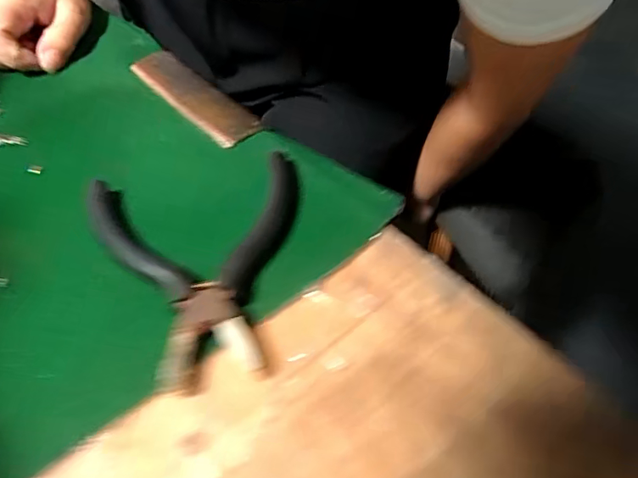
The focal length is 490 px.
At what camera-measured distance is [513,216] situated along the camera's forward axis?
56.8 centimetres

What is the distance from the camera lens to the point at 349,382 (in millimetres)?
202

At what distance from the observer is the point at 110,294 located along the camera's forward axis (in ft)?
0.722

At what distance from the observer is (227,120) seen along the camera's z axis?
29.8 cm

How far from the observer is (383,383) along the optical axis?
7.95 inches

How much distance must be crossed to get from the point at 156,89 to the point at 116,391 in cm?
20.7

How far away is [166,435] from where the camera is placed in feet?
0.612

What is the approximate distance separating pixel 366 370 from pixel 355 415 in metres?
0.020

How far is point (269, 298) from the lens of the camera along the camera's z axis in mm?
224

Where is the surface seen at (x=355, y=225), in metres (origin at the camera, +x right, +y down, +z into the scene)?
(0.019, -0.007, 0.252)

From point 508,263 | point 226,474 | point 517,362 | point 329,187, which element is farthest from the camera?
point 508,263

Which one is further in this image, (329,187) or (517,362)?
(329,187)

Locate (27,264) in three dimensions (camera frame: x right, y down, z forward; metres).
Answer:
(-0.141, 0.012, 0.236)

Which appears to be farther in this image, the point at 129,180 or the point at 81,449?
the point at 129,180

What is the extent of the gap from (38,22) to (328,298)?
0.954 feet

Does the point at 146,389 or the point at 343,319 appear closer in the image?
the point at 146,389

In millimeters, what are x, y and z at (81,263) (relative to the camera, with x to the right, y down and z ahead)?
(-112, 11, 231)

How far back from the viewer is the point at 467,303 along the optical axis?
0.730 ft

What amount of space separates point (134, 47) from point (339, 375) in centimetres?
29.0

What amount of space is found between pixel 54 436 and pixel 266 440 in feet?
0.264

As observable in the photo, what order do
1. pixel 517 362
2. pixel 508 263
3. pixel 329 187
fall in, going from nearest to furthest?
pixel 517 362
pixel 329 187
pixel 508 263

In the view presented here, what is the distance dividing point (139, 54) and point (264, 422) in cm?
27.8

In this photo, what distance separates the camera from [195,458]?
182 millimetres
